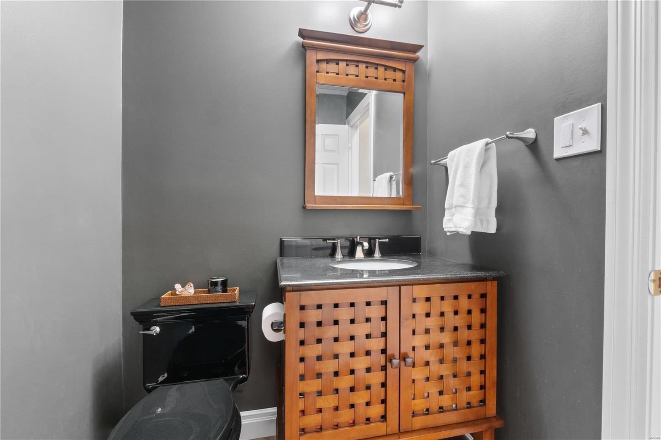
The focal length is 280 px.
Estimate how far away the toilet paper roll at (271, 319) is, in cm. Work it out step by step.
Edges: (273, 302), (273, 342)
True span ≈ 14.0 cm
Apparent span = 342 - 302 = 40 px
Depth = focal length · true span / apparent span = 280 · 14.0 / 40 = 98.0 cm
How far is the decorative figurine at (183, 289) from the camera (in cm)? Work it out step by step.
Edges: (174, 288), (193, 286)
True span ≈ 8.5 cm
Apparent span = √((193 - 174)² + (288 - 286)²) = 19 px
Depth = focal length · true span / apparent span = 280 · 8.5 / 19 = 125.3 cm
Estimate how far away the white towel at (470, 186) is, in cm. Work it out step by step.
Edges: (470, 143), (469, 234)
True span ≈ 35.9 cm
Apparent span = √((470 - 469)² + (234 - 143)²) = 91 px
Depth = focal length · true span / apparent span = 280 · 35.9 / 91 = 110.5 cm
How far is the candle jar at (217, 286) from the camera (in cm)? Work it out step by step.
Edges: (207, 285), (227, 285)
True span ≈ 8.8 cm
Apparent span = 227 - 207 = 20 px
Depth = focal length · true span / apparent span = 280 · 8.8 / 20 = 123.2 cm
